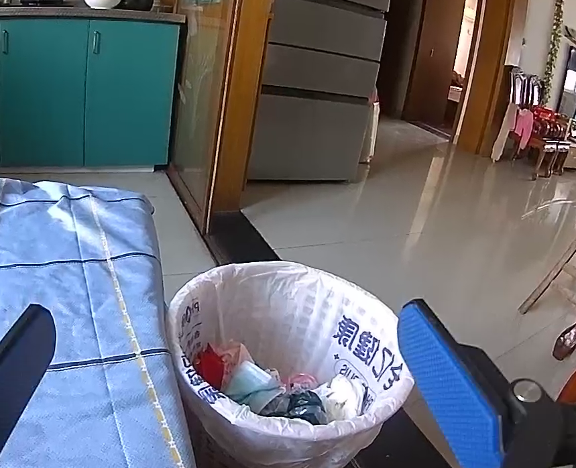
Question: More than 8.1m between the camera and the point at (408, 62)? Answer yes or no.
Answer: no

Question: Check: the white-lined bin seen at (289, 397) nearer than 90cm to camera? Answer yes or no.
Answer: yes

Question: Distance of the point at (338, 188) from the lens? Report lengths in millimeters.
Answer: 2289mm

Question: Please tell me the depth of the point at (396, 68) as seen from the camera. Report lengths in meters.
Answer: 4.606m

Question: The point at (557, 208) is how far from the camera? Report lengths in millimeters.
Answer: 2856mm

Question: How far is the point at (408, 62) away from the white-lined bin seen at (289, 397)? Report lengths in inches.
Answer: 189.2in

